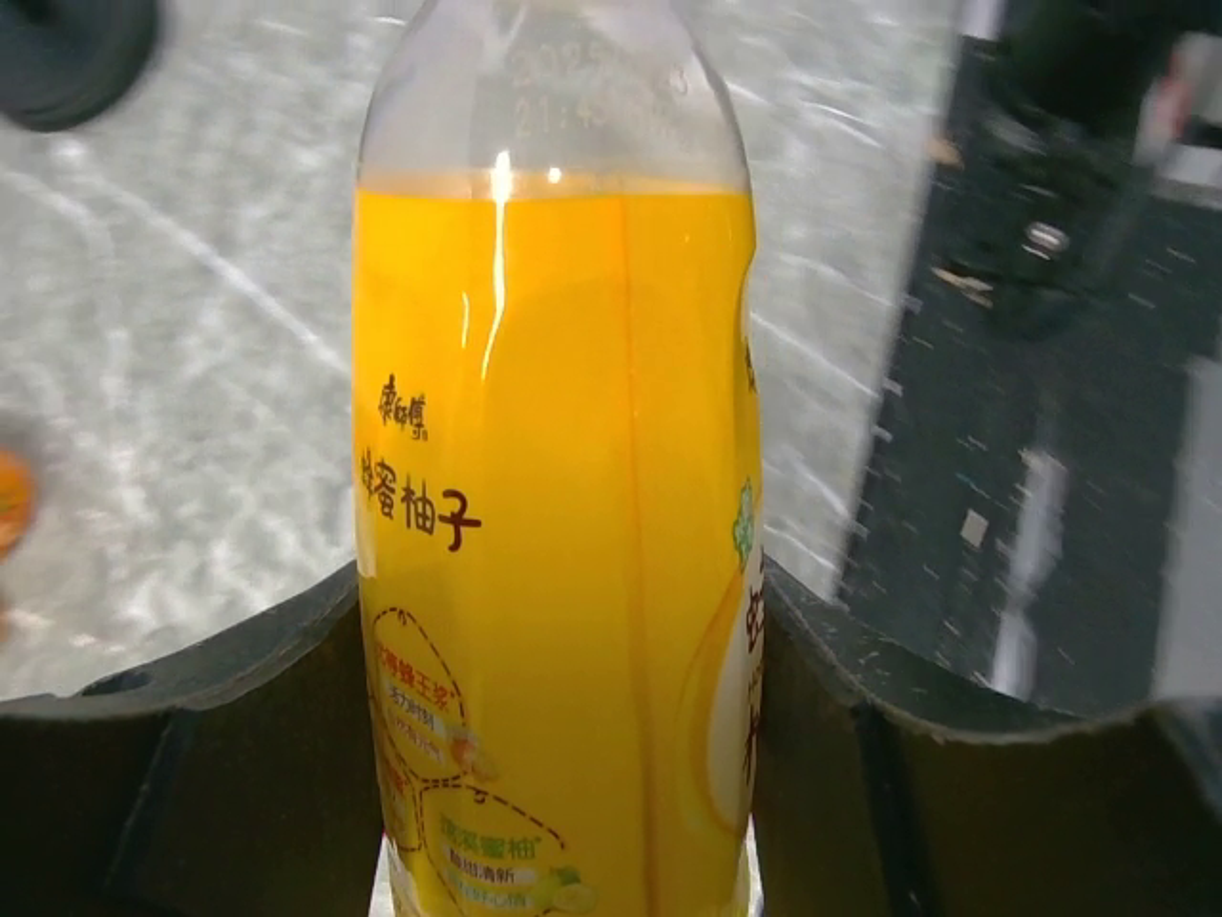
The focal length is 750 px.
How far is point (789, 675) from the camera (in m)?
0.096
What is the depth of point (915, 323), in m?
0.316
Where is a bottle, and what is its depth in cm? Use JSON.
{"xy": [558, 409], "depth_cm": 7.4}
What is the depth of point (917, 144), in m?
0.335
